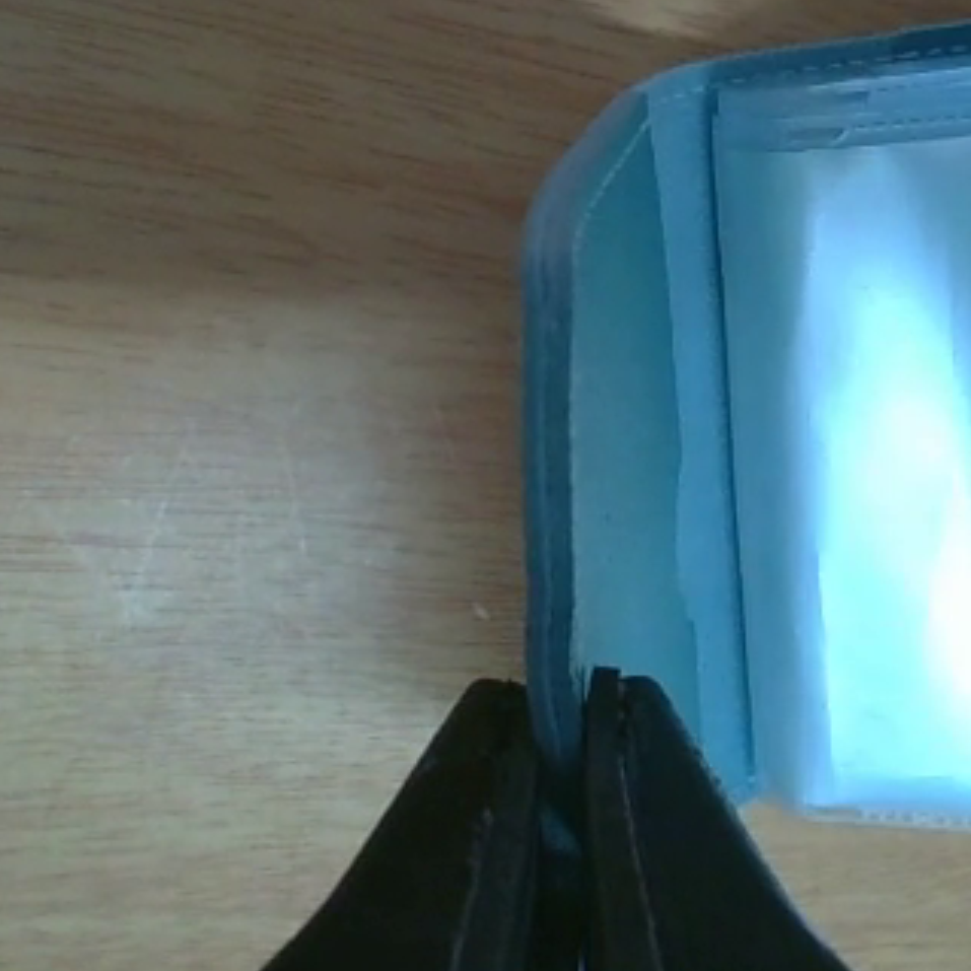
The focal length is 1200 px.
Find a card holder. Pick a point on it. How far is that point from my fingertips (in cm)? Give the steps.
Where the fingertips would meet: pixel (561, 742), depth ≈ 9.5 cm
Card holder: pixel (917, 351), depth ≈ 13.9 cm
Ahead = object depth - fingertip depth = 13.9 - 9.5 = 4.4 cm
Right of the fingertips ≈ 4.2 cm
Down from the fingertips ≈ -3.0 cm
Distance = √(ahead² + right² + down²) = √(4.4² + 4.2² + (-3.0)²) = 6.8 cm
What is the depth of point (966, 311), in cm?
13.8
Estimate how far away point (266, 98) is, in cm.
12.8
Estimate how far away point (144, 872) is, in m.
0.152
